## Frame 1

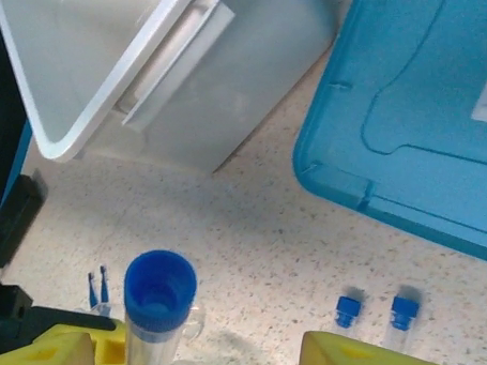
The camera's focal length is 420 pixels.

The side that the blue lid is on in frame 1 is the right.
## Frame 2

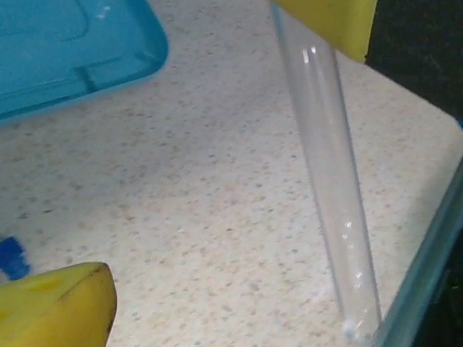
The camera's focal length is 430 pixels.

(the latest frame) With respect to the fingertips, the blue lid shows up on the left side of the frame.
